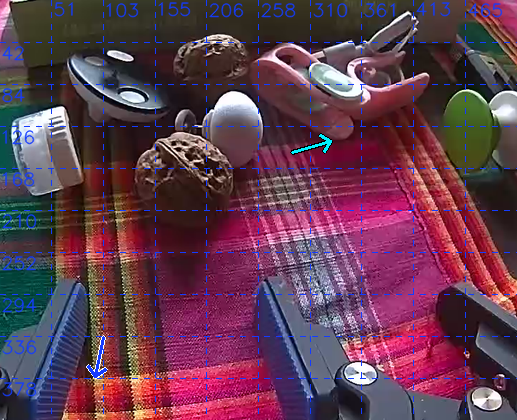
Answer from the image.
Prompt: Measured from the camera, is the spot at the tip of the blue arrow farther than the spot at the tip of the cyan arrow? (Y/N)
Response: N

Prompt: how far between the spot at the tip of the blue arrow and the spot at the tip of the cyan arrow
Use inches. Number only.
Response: 4.8

